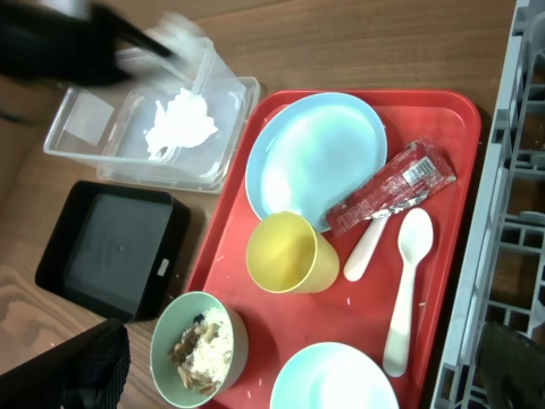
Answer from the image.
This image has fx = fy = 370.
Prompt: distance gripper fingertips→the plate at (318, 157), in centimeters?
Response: 37.0 cm

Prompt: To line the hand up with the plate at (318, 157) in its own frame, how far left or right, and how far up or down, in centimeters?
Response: 1.6 cm to the right / 6.5 cm down

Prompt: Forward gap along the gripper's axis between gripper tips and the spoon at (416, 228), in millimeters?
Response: 251 mm

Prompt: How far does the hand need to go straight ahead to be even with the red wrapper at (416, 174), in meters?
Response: 0.274 m

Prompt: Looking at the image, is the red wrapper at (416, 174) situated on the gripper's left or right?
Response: Right

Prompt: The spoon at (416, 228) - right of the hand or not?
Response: Yep

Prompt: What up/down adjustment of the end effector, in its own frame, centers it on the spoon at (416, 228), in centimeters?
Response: 10.3 cm down

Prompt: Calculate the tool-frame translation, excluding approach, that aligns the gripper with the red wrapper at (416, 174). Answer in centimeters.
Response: 11.0 cm to the right / 5.4 cm down

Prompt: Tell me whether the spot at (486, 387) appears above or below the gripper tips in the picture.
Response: Below

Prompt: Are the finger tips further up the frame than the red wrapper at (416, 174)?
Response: Nope

